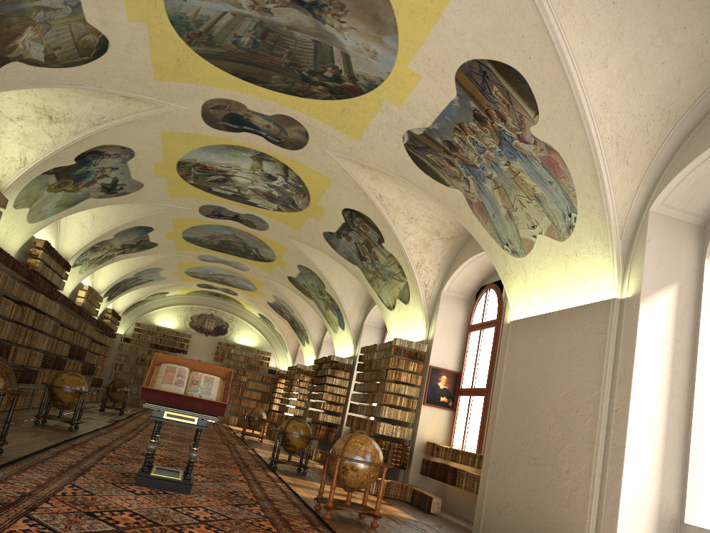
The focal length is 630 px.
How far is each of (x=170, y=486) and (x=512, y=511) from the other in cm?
544

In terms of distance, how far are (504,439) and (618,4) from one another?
713 centimetres

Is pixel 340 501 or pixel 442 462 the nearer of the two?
pixel 340 501

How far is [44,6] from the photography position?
963 centimetres

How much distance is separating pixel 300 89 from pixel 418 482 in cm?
960

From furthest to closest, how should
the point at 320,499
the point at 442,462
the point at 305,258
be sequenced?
the point at 305,258 → the point at 442,462 → the point at 320,499

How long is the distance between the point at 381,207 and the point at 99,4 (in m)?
7.68

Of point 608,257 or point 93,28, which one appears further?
point 93,28

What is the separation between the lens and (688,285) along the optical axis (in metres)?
8.91

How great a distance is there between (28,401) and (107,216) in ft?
21.1

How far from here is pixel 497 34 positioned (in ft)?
28.3

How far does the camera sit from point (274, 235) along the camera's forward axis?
22.3 metres

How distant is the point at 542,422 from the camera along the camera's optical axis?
1007 centimetres

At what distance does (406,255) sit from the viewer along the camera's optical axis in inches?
637

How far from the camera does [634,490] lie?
26.6ft

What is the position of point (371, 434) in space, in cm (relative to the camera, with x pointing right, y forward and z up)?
(52, 2030, -543)

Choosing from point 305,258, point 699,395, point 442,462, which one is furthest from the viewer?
point 305,258

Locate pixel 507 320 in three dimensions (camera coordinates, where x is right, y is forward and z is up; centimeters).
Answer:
(299, 1242, -105)

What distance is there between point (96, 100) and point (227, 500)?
8.80 meters

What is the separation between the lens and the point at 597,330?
9305 mm

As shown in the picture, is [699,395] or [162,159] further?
[162,159]

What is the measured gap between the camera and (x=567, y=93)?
8.58 metres

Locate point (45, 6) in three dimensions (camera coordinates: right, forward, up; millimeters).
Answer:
(-4690, 9632, 3938)
